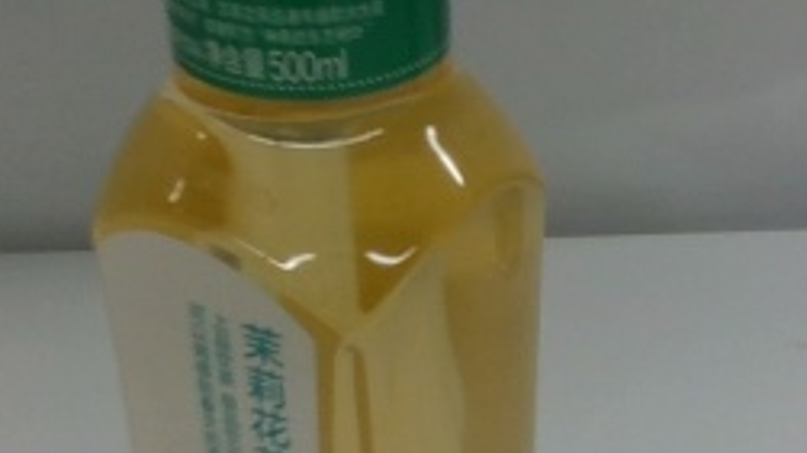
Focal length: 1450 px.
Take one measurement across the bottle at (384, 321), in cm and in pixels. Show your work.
Physical size ≈ 6.8 cm
Edge pixels: (110, 321), (538, 321)
Apparent size = 538 − 110 = 428 px
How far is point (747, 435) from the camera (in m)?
0.373
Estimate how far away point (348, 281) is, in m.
0.200
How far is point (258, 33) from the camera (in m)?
0.188
